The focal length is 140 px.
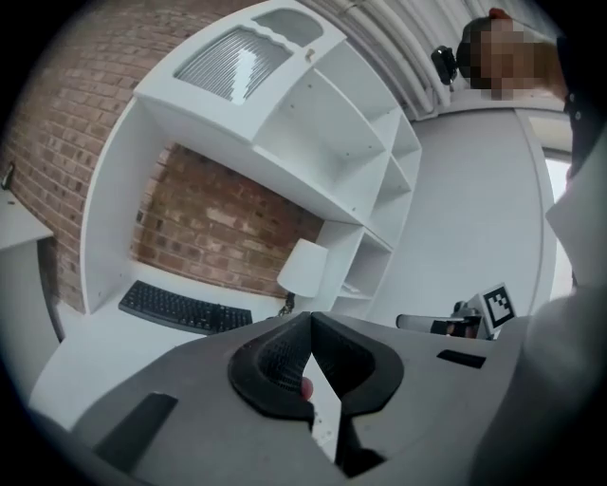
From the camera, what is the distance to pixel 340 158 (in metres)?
0.651

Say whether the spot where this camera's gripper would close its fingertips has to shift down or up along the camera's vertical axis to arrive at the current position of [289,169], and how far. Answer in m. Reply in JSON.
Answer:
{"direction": "up", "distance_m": 0.226}

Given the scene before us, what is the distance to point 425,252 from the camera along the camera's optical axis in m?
0.770

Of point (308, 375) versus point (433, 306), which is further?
point (433, 306)

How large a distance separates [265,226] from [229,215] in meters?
0.159

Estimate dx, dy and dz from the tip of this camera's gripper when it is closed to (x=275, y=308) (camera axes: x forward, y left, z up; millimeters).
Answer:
(505, 150, -243)

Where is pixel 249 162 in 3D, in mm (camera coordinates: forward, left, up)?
(337, 150, 214)

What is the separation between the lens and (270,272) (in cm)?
68.4

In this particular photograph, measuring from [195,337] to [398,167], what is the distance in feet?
3.222

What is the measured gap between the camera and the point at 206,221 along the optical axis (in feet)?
1.641

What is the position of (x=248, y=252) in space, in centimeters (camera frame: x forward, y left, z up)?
(61.2, 25.6, -3.6)

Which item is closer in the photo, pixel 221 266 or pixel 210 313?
pixel 210 313

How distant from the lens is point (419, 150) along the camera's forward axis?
0.640 metres

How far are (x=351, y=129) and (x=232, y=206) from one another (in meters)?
0.555

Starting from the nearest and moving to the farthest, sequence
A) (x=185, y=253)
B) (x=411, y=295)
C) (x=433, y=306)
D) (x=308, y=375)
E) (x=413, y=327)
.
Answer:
(x=413, y=327), (x=308, y=375), (x=185, y=253), (x=433, y=306), (x=411, y=295)

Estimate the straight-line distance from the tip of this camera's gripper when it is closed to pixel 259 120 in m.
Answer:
0.345

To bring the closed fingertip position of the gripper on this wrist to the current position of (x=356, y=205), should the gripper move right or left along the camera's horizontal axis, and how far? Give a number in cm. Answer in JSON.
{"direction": "right", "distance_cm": 18.0}

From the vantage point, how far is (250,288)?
25.54 inches

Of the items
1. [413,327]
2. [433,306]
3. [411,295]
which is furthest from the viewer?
[411,295]

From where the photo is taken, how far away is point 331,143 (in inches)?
22.86

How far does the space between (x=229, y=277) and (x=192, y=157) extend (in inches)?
20.57

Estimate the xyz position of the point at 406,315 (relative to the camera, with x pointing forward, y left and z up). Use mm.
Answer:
(181, -151, -109)

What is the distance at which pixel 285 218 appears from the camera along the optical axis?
66.1cm

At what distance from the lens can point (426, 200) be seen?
0.836 m

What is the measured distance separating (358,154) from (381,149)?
0.375ft

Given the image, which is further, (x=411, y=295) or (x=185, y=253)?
(x=411, y=295)

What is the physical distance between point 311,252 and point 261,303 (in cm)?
33.8
